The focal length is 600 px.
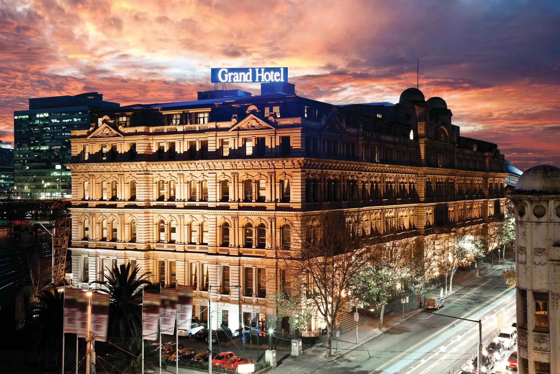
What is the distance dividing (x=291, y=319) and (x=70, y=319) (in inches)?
1135

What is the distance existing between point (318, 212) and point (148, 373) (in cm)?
2705

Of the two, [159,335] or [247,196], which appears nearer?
[159,335]

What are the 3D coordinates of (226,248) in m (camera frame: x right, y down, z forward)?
(-6.60, 7.49, 73.06)

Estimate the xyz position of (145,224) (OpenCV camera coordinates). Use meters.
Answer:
(-17.63, 4.90, 78.38)

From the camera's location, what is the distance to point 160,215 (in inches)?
3093

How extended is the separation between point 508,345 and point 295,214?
1040 inches

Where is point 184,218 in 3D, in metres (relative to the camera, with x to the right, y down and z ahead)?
(-12.24, 4.04, 76.56)

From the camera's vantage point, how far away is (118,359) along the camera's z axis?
55.8 meters

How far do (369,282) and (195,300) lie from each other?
72.4 feet

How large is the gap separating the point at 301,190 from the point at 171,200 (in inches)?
762

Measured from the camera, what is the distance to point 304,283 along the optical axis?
65.6 meters

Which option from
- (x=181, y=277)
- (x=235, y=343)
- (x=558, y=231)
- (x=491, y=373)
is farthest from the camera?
(x=181, y=277)

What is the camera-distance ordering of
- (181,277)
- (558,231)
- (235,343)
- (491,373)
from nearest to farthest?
(558,231), (491,373), (235,343), (181,277)

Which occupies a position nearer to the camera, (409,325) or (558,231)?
(558,231)

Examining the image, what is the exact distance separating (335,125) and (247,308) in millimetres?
25250

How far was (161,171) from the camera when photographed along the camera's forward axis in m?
78.4

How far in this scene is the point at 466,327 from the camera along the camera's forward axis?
244ft

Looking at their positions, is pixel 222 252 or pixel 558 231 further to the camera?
pixel 222 252

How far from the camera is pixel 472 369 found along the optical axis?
5366 cm

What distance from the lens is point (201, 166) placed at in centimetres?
7500

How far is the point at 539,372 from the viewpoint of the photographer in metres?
26.9

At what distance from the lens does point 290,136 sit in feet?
227
